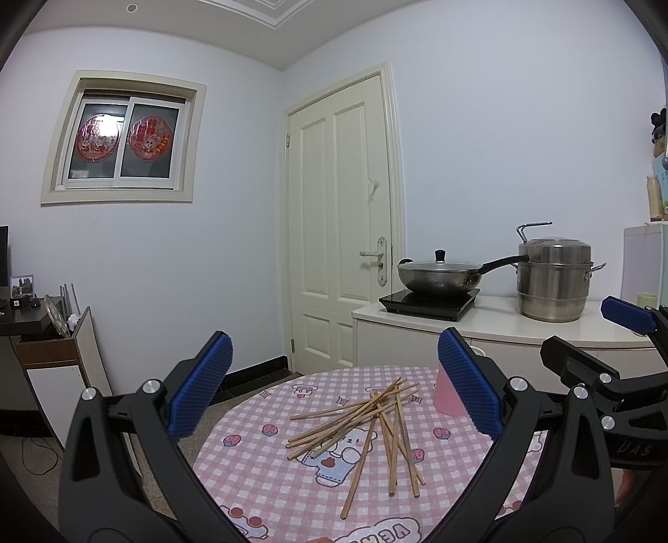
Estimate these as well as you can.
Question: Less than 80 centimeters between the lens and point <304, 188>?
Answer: no

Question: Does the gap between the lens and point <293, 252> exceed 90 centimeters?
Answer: yes

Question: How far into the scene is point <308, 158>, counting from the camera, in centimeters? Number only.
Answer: 165.6

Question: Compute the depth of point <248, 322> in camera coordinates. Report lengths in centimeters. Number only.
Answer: 169.1

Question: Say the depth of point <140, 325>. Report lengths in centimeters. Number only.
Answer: 113.9

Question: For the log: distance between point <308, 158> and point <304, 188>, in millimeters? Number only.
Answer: 205

